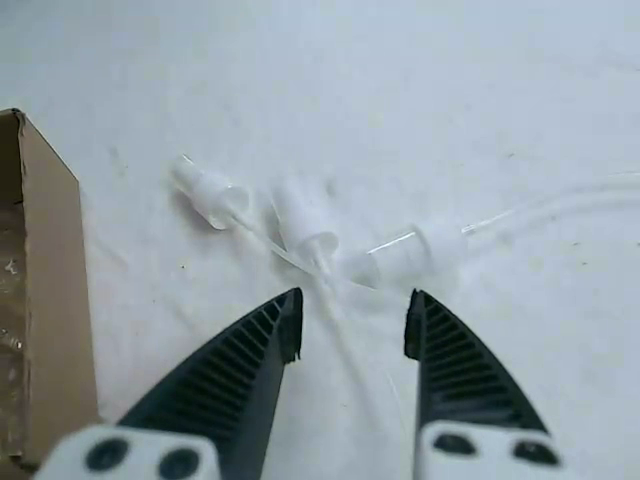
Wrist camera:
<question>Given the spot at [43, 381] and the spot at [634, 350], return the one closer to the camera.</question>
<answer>The spot at [43, 381].</answer>
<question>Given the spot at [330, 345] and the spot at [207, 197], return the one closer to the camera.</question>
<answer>The spot at [330, 345].</answer>
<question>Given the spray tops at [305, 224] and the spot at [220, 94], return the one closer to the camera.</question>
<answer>The spray tops at [305, 224].</answer>
